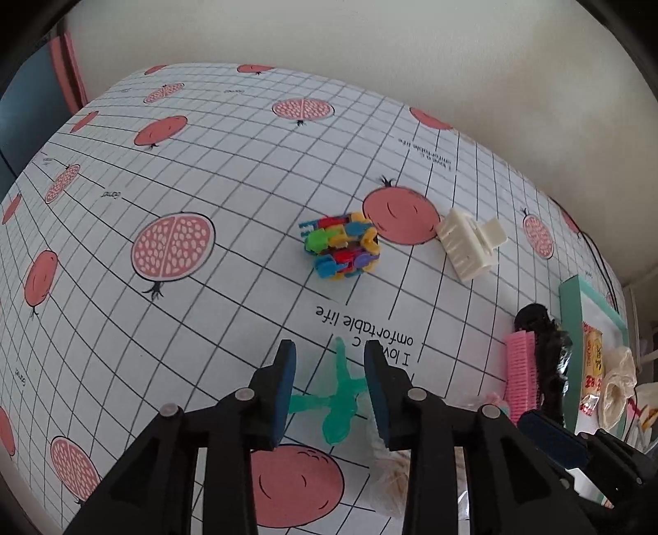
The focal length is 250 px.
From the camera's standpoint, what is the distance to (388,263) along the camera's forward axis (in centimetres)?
17.6

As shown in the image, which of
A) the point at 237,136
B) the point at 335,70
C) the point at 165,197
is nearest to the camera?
the point at 165,197

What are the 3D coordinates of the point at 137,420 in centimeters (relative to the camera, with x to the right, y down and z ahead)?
(-12.1, 8.8, 10.8)

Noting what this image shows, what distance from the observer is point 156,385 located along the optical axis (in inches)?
4.75

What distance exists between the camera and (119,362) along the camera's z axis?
0.12m

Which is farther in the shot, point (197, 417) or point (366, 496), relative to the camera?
point (366, 496)

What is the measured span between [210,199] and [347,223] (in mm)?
115

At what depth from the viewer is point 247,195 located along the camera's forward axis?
0.18 metres

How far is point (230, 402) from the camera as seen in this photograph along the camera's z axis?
0.232 feet

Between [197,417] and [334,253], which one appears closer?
[197,417]

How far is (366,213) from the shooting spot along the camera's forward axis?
0.19m

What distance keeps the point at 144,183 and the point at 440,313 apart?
0.28m

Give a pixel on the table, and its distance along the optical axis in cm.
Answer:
[230, 173], 19.1 cm

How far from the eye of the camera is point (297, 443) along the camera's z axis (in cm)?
12.3

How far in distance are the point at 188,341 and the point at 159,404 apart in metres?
0.05

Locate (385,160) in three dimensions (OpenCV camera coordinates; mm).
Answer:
(56, -120, 223)

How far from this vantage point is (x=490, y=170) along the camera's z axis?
0.838ft

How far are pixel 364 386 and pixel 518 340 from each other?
0.406 ft
